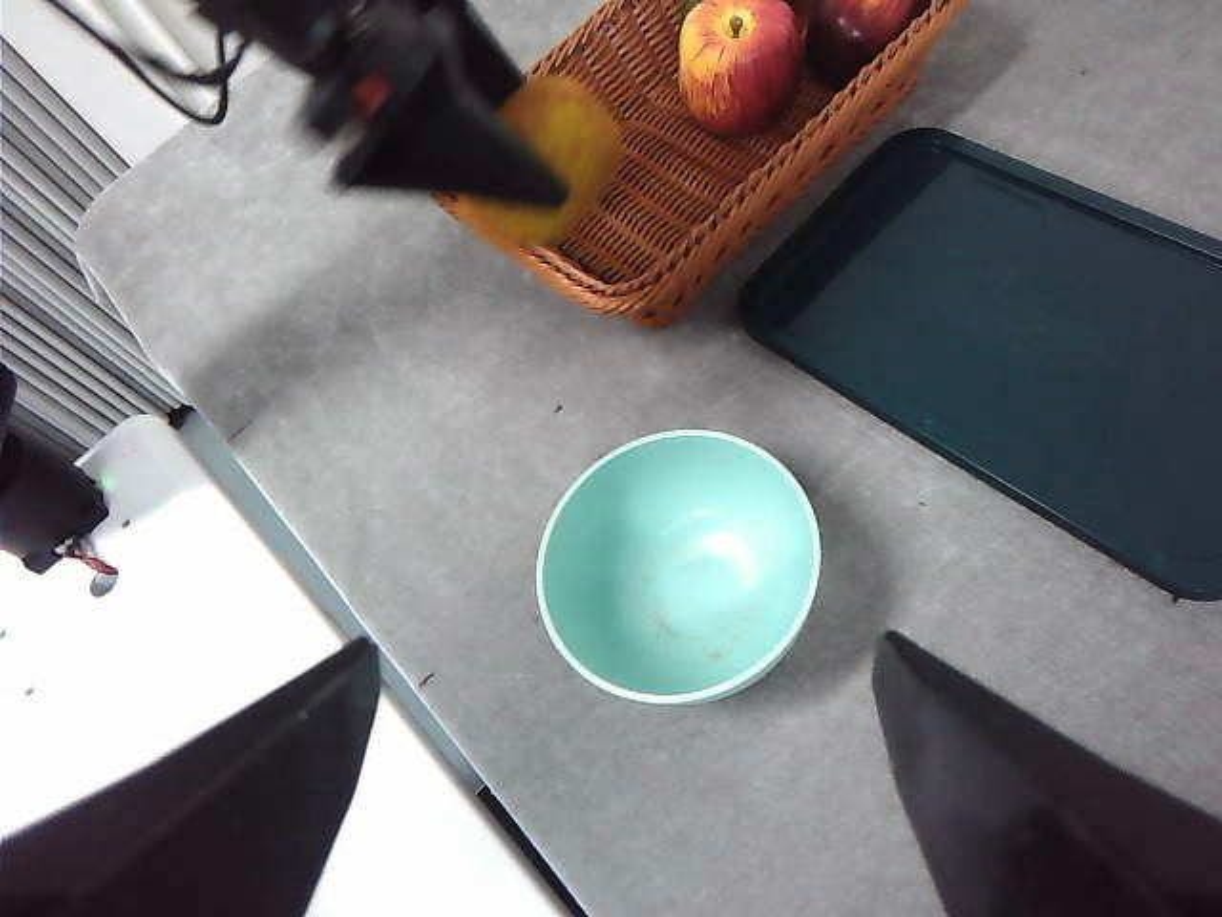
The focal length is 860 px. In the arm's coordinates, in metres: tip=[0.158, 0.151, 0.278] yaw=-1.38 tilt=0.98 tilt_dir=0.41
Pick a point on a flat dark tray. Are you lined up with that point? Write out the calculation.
Flat dark tray: pixel (1011, 344)
Where the gripper would land, going straight down: (833, 888)
Error right in the image ~ 0.113 m
Error up in the image ~ 0.230 m
Image right, in the arm's axes = (cos(yaw), sin(yaw)) = (cos(-1.38), sin(-1.38)) = (0.190, -0.982)
Image up, in the arm's axes = (-sin(yaw), cos(yaw)) = (0.982, 0.190)
Move = error right * image right + error up * image up = 0.113 * (0.190, -0.982) + 0.230 * (0.982, 0.190) = (0.247, -0.067) m
New position = tip + move = (0.158, 0.151) + (0.247, -0.067) = (0.405, 0.084) m
Distance to move = sqrt(0.247**2 + (-0.067)**2) = 0.256 m
Lined up (within 0.02 m)? 0.256 >= 0.02, so no
